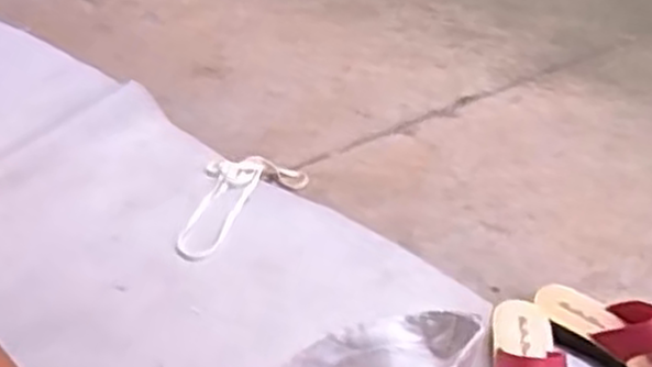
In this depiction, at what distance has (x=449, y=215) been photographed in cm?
119.3

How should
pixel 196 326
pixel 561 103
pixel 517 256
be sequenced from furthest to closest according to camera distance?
pixel 561 103, pixel 517 256, pixel 196 326

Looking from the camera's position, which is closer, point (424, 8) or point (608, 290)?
point (608, 290)

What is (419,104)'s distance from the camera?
1.427 meters

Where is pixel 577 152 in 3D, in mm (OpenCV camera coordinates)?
(384, -48, 1330)

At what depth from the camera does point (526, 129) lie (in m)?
1.362

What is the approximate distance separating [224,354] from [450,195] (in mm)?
425

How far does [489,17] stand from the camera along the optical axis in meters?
1.719

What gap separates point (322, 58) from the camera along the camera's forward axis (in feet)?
5.080

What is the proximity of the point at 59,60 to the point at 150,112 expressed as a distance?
0.970 feet

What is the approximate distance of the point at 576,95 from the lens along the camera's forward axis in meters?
1.463

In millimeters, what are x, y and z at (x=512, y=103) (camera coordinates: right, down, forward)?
(307, -132, 1423)

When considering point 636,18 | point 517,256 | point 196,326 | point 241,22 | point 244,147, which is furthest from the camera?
point 636,18

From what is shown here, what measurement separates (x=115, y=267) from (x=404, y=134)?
1.681ft

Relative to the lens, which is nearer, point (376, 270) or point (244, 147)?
point (376, 270)

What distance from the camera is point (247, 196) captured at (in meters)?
1.206

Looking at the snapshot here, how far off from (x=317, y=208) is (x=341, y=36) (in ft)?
1.752

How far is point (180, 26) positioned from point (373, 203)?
0.678 meters

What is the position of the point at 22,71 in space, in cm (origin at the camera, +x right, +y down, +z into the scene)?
(-58.2, -21.5, 155.0)

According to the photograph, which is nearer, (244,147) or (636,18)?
(244,147)

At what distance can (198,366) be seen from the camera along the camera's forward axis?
972 mm

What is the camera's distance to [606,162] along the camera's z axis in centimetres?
132.4

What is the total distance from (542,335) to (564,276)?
15.0 cm
